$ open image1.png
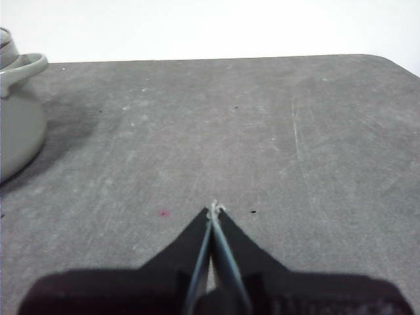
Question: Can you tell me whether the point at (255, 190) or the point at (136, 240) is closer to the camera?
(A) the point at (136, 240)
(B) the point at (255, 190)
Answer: A

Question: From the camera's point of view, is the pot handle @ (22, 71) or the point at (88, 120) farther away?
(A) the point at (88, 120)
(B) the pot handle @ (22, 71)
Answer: A

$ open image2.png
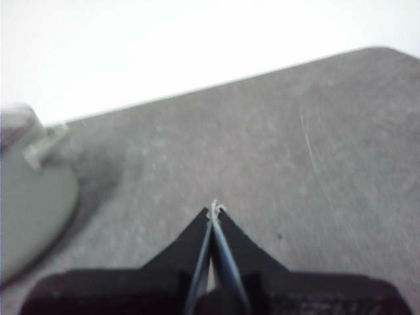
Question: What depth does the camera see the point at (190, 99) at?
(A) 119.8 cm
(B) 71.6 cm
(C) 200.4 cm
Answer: B

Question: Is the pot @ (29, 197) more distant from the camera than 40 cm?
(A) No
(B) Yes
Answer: A

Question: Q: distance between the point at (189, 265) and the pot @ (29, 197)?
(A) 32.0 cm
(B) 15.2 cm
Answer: A

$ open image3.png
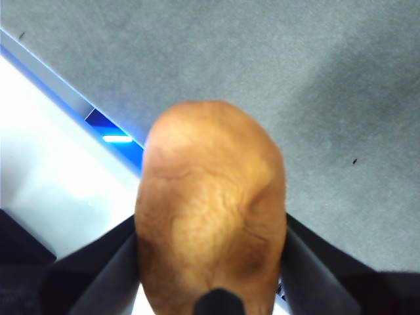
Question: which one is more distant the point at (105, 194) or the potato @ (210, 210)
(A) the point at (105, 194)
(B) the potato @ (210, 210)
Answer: A

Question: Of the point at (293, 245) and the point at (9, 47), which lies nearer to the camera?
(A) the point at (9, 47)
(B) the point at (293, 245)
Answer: B

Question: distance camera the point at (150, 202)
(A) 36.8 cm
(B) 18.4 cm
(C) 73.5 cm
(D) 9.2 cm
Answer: D

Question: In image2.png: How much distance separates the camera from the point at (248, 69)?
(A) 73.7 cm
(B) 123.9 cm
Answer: A

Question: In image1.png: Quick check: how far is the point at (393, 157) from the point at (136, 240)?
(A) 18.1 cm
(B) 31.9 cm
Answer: B

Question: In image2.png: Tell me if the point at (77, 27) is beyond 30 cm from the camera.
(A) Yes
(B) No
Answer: A

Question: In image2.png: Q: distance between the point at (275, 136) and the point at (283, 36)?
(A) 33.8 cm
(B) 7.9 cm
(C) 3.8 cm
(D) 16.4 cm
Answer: A

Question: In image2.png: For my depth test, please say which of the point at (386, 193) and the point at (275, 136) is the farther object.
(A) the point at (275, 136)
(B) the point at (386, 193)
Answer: A

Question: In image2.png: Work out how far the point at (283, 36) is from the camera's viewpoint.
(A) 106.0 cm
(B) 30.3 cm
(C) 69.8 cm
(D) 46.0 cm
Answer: C

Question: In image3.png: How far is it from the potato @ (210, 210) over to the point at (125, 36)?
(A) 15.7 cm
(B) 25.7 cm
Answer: B

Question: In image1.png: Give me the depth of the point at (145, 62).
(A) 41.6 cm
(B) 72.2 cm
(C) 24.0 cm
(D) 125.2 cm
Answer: B

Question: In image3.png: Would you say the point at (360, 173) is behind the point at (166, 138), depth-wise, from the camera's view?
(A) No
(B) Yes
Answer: B

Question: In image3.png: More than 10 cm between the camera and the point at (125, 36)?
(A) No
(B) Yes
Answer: B

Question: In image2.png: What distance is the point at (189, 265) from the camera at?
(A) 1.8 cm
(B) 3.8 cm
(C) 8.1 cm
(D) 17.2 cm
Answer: C

